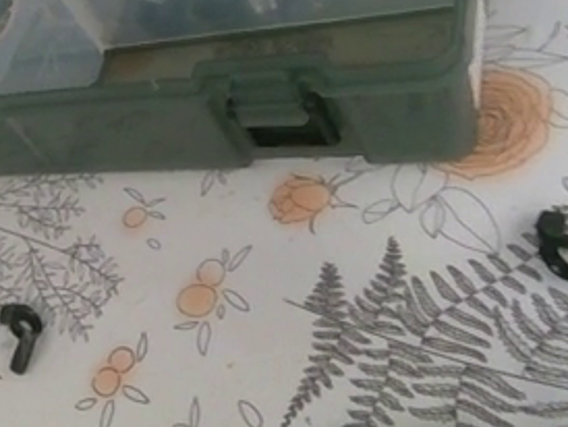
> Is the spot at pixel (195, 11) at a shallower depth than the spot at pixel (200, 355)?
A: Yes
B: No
B
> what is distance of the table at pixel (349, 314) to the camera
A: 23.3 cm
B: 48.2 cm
A
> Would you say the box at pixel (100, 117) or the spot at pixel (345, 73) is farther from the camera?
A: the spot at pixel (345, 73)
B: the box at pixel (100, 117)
B
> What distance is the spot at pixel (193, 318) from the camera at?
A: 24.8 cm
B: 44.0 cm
A
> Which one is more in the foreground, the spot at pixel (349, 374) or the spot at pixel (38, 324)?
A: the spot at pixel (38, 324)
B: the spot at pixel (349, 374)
B
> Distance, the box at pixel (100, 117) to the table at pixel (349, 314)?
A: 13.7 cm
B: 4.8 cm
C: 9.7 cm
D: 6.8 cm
C
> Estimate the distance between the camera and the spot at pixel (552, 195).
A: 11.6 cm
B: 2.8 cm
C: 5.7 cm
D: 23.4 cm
D
